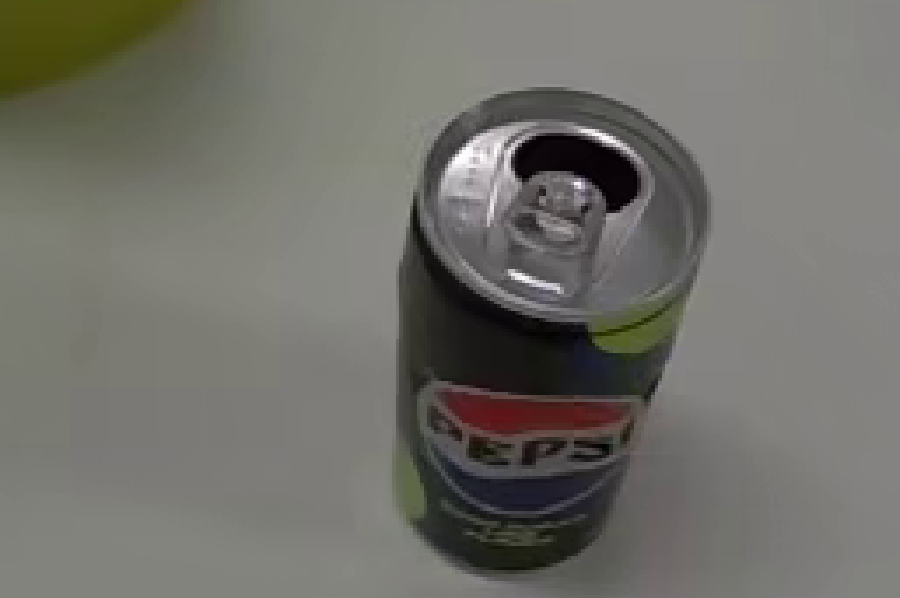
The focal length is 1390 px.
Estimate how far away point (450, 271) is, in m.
0.230
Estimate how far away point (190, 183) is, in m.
0.369
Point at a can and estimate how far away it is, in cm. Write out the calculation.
Location: (548, 340)
Edge pixels: (401, 290), (662, 372)
Apparent size = √((662 - 401)² + (372 - 290)²) = 274 px
Real size ≈ 4.9 cm
Distance = focal length · real size / apparent size = 1390 · 4.9 / 274 = 24.9 cm
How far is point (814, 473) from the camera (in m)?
0.324
